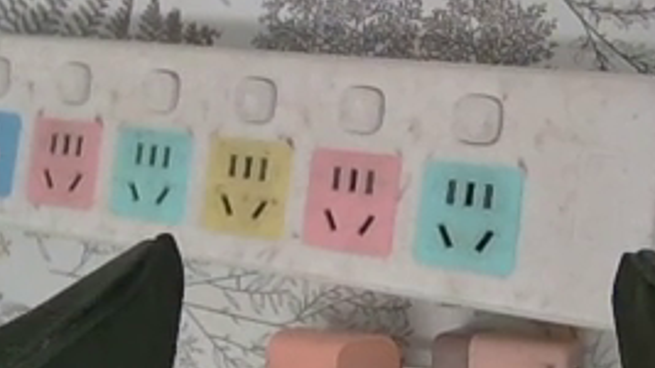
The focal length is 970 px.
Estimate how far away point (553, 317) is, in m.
0.296
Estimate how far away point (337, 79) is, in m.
0.331
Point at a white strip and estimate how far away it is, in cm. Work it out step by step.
Location: (307, 160)
Endpoints: (302, 276), (317, 56)
Size in the image = sqrt((317 - 302)^2 + (276 - 56)^2) = 221 px
Real size ≈ 7.6 cm
Depth = focal length * real size / size in the image = 970 * 7.6 / 221 = 33.4 cm
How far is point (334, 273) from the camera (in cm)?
32.6
